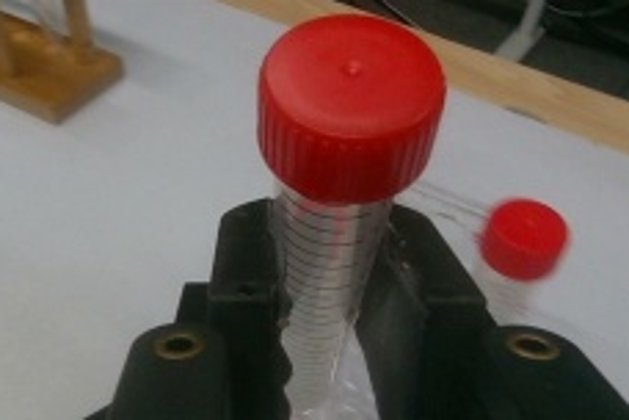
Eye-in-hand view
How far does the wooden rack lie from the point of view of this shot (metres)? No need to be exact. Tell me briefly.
Looks like 0.39 m.
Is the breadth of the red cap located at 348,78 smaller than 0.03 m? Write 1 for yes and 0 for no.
1
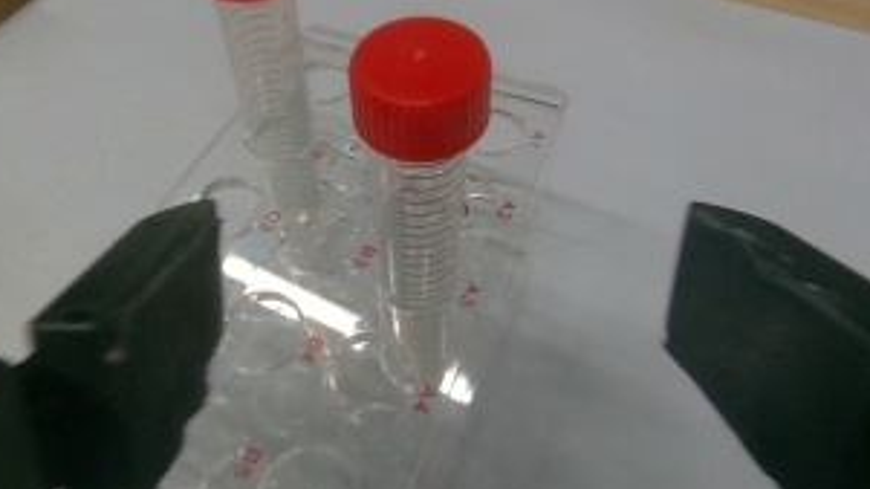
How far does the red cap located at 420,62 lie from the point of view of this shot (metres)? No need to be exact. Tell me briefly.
Looks like 0.09 m.
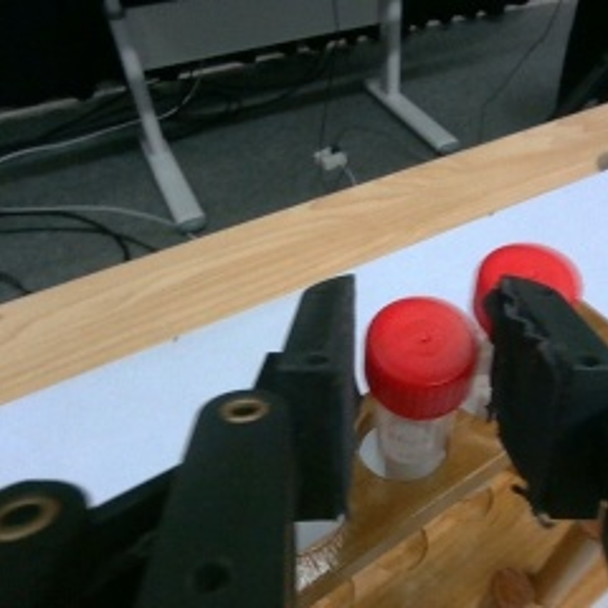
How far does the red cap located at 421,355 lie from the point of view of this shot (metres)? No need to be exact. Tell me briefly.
Looks like 0.08 m.
